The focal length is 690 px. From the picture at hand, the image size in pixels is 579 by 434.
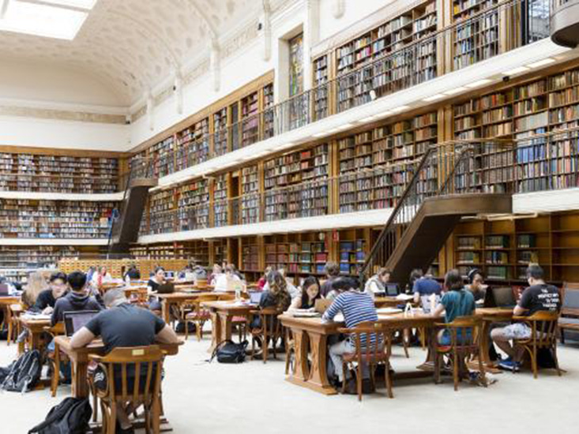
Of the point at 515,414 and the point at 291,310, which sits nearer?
the point at 515,414

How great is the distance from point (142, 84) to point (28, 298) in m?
19.2

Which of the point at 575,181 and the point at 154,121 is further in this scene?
the point at 154,121

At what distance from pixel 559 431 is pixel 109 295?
3.22 metres

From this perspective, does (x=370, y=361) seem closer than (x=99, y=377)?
No

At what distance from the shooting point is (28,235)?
23922 millimetres

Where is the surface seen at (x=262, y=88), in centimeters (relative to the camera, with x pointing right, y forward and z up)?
(-68, 1739, 324)

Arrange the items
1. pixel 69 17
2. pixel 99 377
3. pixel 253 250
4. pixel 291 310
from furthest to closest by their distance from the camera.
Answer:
pixel 69 17 > pixel 253 250 > pixel 291 310 > pixel 99 377

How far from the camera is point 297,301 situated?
712 cm

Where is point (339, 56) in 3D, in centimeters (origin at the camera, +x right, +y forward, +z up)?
(101, 1401, 327)

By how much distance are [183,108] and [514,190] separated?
586 inches

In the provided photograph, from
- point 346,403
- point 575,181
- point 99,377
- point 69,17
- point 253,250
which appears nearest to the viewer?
point 99,377

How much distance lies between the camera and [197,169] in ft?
63.4

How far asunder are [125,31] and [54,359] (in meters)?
19.1

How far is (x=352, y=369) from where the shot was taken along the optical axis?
603 centimetres

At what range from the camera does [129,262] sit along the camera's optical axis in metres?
20.2

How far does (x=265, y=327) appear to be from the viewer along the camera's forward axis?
7908 millimetres

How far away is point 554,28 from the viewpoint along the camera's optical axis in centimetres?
741

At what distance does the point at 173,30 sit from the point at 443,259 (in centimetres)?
1360

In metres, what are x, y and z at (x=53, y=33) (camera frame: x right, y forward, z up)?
(-7.98, 23.34, 6.21)

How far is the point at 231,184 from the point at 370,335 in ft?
45.1

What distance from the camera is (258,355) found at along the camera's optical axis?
823cm

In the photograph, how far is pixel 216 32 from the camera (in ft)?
64.6
